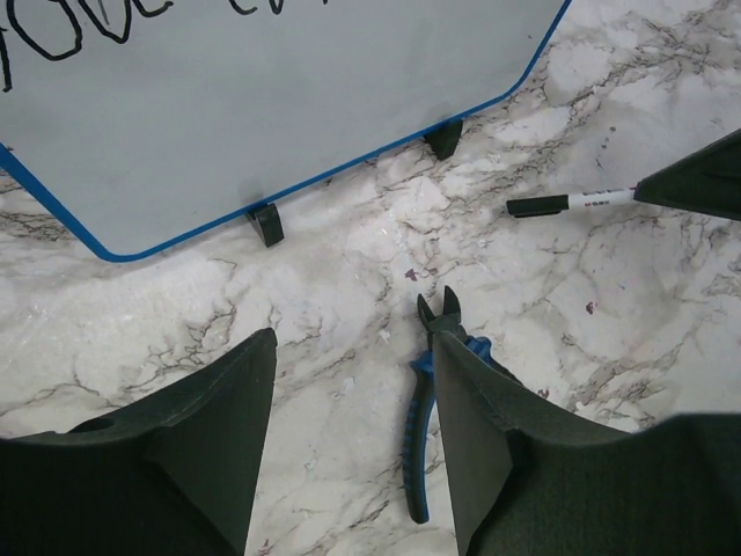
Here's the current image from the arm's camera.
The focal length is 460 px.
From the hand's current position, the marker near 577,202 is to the right.
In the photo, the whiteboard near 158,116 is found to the left of the gripper.
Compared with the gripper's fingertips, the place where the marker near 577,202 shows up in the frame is higher.
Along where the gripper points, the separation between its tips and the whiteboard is 0.086m.
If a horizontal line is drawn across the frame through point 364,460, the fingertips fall above it.
